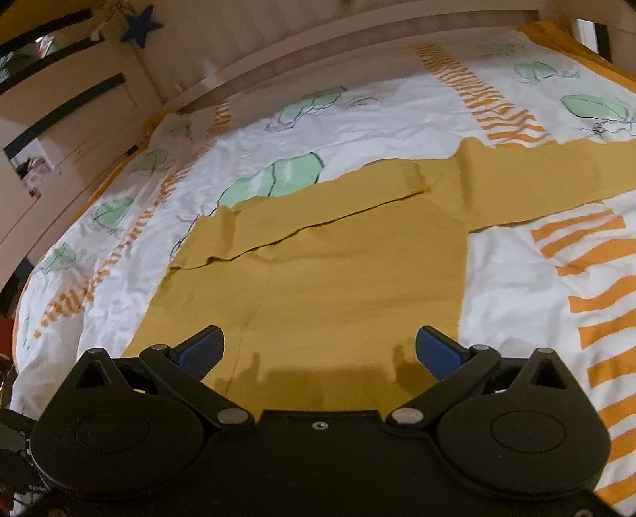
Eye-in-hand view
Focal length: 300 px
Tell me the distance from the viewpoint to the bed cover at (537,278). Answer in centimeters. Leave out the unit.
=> 17.8
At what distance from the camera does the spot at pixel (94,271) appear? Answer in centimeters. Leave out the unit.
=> 57.0
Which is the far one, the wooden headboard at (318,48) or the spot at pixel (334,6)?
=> wooden headboard at (318,48)
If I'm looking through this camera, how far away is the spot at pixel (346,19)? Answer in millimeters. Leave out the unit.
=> 793
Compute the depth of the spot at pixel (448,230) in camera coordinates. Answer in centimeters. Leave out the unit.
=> 24.5
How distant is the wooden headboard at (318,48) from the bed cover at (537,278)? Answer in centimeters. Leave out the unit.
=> 113.0
